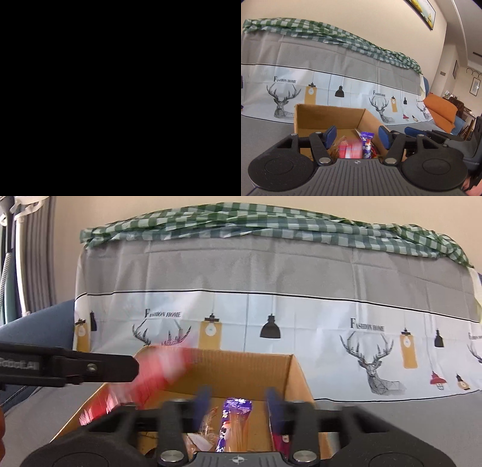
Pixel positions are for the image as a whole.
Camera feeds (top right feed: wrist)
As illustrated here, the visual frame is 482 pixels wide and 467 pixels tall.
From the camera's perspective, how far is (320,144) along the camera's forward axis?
78 mm

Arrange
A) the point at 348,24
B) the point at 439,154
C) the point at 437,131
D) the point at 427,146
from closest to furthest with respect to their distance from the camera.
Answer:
the point at 439,154
the point at 427,146
the point at 437,131
the point at 348,24

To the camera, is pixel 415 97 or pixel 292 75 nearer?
pixel 292 75

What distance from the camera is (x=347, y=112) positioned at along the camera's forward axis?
431 millimetres

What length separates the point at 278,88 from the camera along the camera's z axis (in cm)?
44.2

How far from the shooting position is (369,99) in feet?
2.43

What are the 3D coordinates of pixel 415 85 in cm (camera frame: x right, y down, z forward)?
(62.9, -17.3, 111.0)

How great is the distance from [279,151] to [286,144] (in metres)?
0.02

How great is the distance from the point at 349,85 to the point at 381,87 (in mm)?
264

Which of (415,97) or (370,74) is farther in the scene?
(415,97)

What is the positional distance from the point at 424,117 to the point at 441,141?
3.265 ft

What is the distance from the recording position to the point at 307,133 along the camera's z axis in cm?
35.6

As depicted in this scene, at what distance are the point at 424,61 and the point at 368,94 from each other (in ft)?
3.79

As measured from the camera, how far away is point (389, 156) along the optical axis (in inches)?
2.55

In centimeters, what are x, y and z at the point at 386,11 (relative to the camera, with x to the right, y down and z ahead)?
(26.2, -83.2, 77.2)

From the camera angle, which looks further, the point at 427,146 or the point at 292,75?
the point at 292,75

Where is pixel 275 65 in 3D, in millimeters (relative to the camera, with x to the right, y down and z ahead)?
(-417, -179, 428)

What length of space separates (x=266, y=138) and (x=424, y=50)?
5.815ft

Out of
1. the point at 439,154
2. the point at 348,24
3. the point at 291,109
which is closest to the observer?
the point at 439,154

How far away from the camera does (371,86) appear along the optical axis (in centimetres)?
75.7

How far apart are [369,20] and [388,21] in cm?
22.3

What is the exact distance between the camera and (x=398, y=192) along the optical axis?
0.116 feet

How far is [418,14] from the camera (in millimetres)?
943
